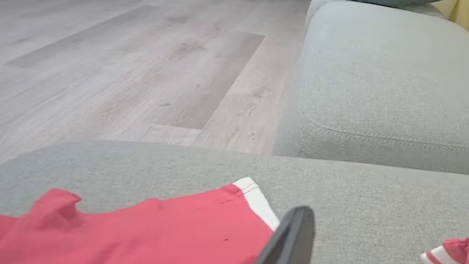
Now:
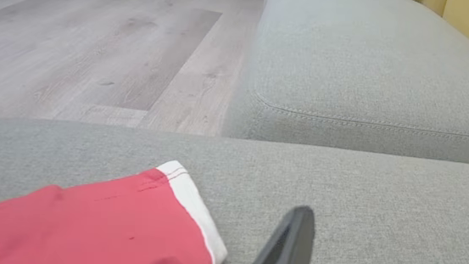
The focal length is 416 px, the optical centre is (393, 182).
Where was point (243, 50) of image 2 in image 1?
[285, 70]
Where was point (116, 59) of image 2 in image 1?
[171, 82]
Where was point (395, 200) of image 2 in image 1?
[434, 212]
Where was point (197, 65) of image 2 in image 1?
[243, 86]
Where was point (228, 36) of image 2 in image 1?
[271, 57]
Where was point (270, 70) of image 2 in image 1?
[317, 93]
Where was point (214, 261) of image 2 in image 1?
hidden
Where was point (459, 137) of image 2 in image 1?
out of view
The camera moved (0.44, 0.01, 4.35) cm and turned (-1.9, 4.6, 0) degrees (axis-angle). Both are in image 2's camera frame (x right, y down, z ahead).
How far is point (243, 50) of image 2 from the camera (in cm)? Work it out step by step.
In image 1: (285, 70)
Lens distortion: small
Corrected for the turn = (285, 70) rotated by (1.9, -4.6, 0) degrees = (247, 52)
Parallax in x = 247 - 243 = 4 px, too small to triangulate
Depth by eye ~ 169.7 cm
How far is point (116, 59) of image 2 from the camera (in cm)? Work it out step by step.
In image 1: (171, 82)
Lens distortion: too large to triangulate
Depth by eye ~ 132.1 cm
